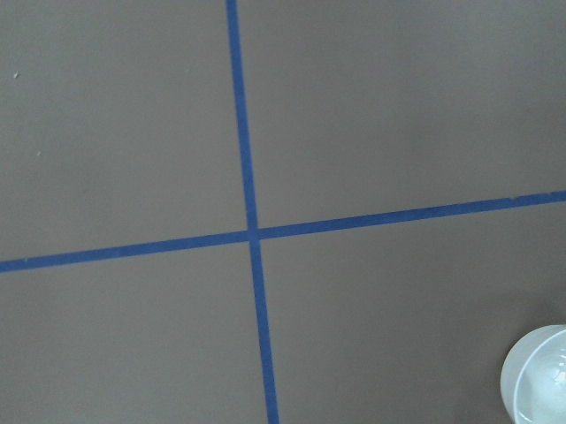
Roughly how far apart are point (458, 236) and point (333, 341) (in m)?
0.146

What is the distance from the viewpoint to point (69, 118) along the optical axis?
1.215 ft

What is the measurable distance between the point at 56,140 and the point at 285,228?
0.726 ft

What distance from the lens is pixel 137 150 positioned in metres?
0.370

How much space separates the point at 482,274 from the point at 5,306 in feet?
1.406

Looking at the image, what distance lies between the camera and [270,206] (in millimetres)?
369

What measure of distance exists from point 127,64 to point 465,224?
33.7 cm

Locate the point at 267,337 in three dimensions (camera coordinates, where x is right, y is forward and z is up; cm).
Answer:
(-1.4, 36.7, -11.1)

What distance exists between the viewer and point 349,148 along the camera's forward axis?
0.370 metres

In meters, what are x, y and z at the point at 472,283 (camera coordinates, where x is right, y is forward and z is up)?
(0.170, 0.367, -0.062)

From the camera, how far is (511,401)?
0.350m

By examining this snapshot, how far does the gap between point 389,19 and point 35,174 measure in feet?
1.145

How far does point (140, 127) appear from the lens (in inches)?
14.58

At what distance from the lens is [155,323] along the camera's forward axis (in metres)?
0.367

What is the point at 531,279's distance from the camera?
36.7cm

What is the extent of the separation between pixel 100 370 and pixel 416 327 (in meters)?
0.285

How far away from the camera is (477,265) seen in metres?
0.368

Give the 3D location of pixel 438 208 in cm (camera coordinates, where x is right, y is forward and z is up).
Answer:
(13.9, 36.9, 0.5)
